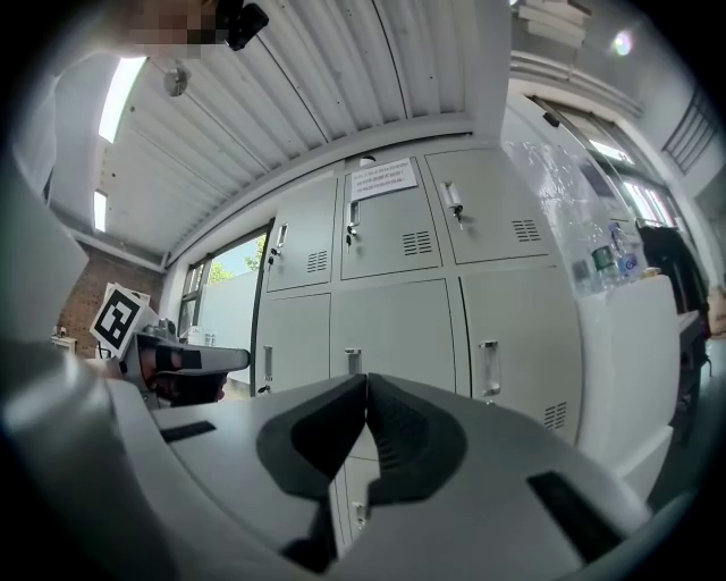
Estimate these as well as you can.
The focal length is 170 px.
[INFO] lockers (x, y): (397,300)
